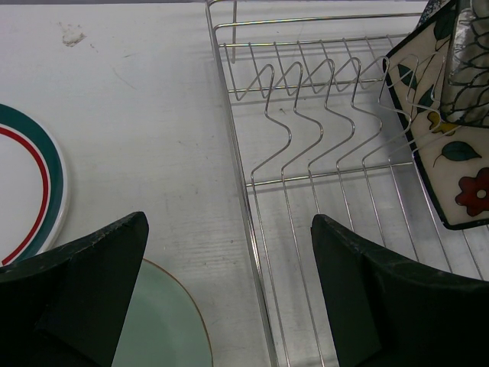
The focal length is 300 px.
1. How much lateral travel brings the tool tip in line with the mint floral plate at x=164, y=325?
6.1 cm left
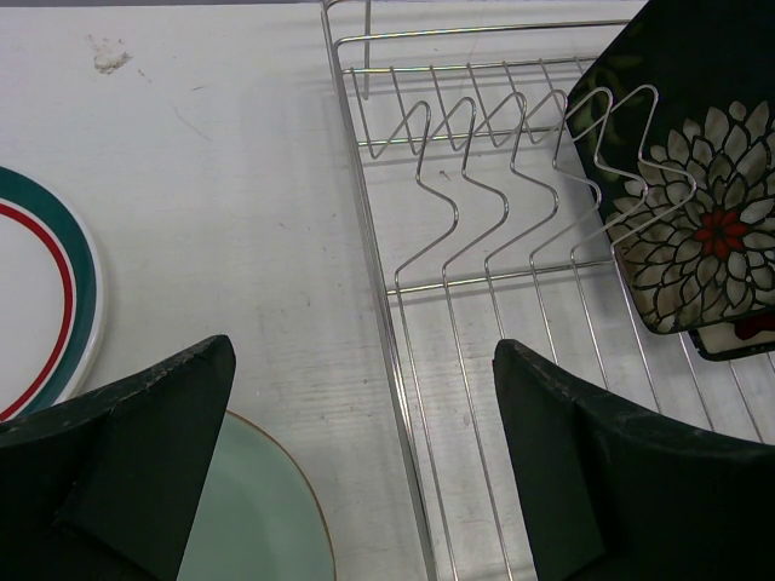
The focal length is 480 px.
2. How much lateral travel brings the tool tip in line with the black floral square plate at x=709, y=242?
19.7 cm right
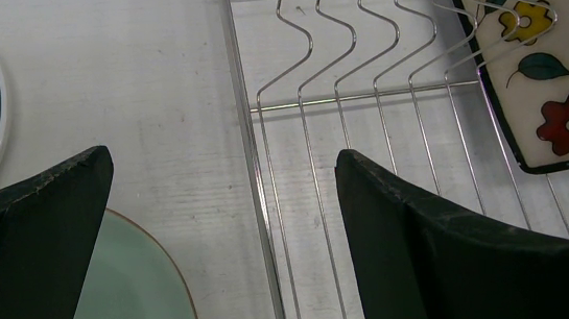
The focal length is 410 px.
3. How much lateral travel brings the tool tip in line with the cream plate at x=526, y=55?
21.8 cm right
